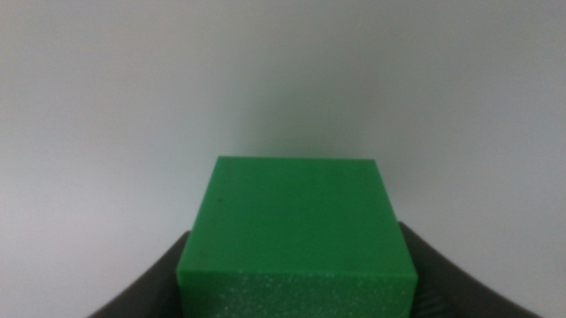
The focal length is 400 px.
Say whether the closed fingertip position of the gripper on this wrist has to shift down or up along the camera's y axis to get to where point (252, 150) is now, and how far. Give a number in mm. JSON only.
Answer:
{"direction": "up", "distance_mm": 33}

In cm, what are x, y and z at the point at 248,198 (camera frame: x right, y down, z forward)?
(-1.1, 1.0, 10.8)

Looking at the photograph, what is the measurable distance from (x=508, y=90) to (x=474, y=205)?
51 millimetres

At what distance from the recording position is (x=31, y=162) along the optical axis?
14.5 cm

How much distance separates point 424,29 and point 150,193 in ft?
0.38

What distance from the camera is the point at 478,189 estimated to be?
0.16 meters

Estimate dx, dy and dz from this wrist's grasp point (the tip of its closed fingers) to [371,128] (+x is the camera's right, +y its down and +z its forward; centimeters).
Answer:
(2.7, -4.1, 2.8)

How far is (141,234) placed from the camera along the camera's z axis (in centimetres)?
16.8

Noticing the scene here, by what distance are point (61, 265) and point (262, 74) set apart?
122 mm

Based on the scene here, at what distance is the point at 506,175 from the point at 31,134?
0.584 feet

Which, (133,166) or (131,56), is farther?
(133,166)

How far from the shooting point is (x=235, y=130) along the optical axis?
14.6 cm

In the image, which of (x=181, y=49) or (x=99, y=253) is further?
(x=99, y=253)

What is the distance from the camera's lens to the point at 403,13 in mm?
125

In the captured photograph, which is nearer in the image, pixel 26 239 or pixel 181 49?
pixel 181 49

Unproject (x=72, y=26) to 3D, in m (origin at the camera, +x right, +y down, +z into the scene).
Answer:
(-0.064, -0.041, 0.121)

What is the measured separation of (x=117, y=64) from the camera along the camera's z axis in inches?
5.10

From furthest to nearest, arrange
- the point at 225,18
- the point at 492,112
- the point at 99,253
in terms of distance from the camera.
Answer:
the point at 99,253 → the point at 492,112 → the point at 225,18

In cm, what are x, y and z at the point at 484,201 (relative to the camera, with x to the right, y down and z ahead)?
(8.2, 1.7, 16.7)

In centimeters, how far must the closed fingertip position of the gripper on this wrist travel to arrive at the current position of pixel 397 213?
6.6

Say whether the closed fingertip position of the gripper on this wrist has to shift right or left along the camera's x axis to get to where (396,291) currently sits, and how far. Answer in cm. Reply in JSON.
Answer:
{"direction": "right", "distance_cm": 2.0}

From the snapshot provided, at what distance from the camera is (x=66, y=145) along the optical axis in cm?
14.2

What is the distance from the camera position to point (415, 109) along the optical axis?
14.3 centimetres

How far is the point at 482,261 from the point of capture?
186mm

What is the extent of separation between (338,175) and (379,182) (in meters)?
0.01

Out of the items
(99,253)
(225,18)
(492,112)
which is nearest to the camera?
(225,18)
